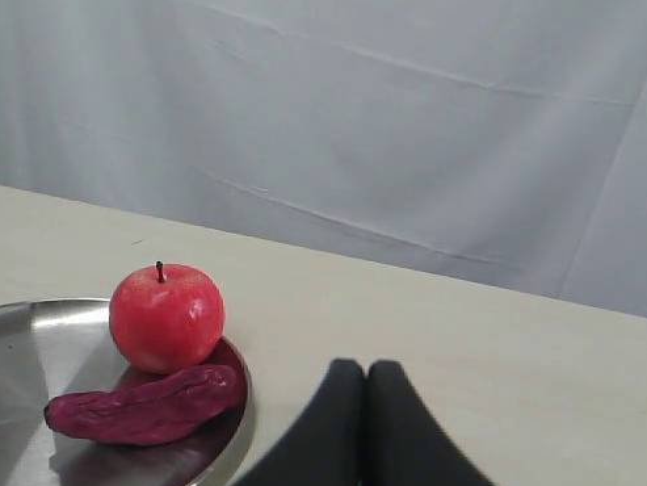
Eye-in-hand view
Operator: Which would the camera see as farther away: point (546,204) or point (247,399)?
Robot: point (546,204)
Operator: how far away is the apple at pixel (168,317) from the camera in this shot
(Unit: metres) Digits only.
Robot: 0.46
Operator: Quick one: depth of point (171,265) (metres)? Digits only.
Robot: 0.51
